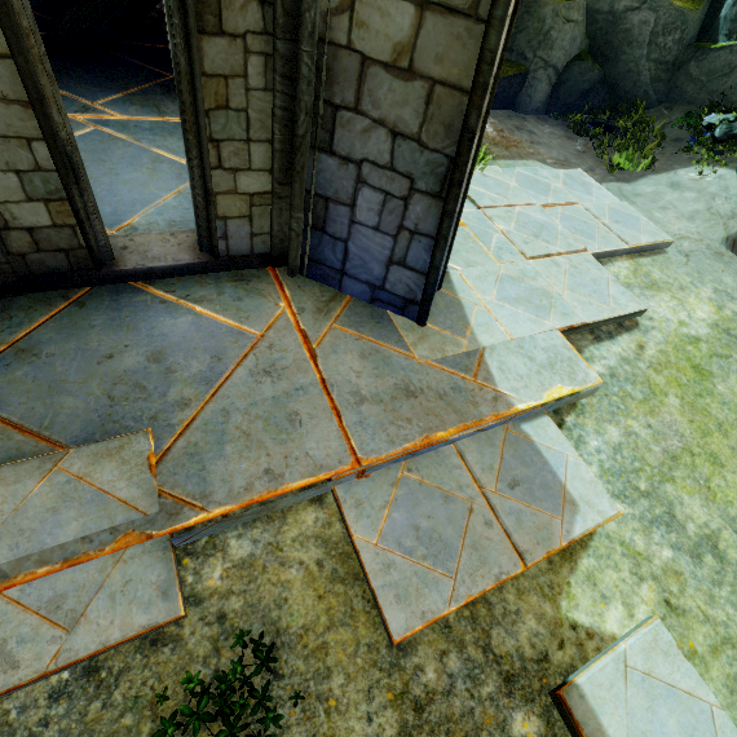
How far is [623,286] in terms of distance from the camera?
535cm

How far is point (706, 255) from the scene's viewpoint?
6.74 meters

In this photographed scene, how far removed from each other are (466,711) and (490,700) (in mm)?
174

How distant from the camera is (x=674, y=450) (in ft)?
13.2

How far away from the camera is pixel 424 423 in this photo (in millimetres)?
3405

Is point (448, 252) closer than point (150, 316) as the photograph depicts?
No

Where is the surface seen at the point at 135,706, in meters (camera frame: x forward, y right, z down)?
(2.24, -1.22, 1.77)

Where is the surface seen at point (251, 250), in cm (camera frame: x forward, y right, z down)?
(400, -112, -114)

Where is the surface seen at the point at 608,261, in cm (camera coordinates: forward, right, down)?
(606, 361, -161)

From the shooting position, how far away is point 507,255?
17.2 feet

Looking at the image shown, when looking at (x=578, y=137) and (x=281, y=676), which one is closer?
(x=281, y=676)

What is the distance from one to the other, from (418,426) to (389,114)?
7.62ft

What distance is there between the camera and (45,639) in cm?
221

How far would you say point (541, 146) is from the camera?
27.7 feet

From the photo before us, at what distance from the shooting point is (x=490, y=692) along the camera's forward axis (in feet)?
8.38

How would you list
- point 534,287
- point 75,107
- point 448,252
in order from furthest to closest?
point 75,107, point 534,287, point 448,252

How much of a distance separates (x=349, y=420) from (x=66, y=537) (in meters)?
1.87

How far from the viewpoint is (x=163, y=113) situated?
5699mm

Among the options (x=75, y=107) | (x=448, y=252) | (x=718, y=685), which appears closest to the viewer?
(x=718, y=685)

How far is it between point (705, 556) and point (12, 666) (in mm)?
4730

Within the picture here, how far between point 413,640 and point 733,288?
7269 millimetres

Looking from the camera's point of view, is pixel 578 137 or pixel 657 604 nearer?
pixel 657 604

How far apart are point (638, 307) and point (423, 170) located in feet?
12.2
